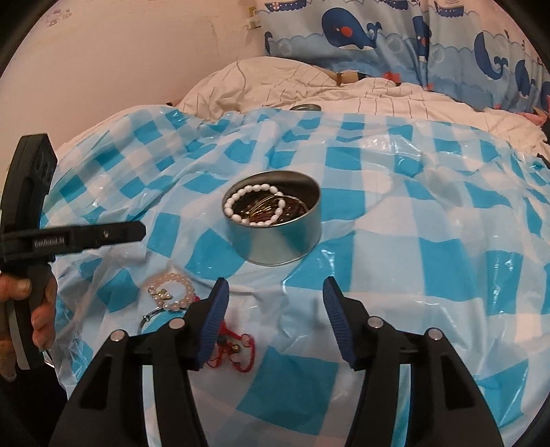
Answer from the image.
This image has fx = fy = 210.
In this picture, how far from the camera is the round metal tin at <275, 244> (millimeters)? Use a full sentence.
The estimated depth of the round metal tin at <275, 244> from the camera is 181 mm.

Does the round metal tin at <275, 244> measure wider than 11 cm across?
No

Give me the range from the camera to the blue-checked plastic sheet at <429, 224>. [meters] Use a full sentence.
Seen from the camera, the blue-checked plastic sheet at <429, 224> lies at a depth of 0.153 m.

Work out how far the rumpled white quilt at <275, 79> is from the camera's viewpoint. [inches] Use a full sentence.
From the viewpoint of this photo, the rumpled white quilt at <275, 79> is 29.5 in away.

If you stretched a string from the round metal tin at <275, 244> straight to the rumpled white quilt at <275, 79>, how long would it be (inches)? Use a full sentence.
The estimated distance from the rumpled white quilt at <275, 79> to the round metal tin at <275, 244> is 34.5 in.

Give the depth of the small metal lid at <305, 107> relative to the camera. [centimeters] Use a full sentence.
The distance from the camera to the small metal lid at <305, 107> is 58.4 cm.

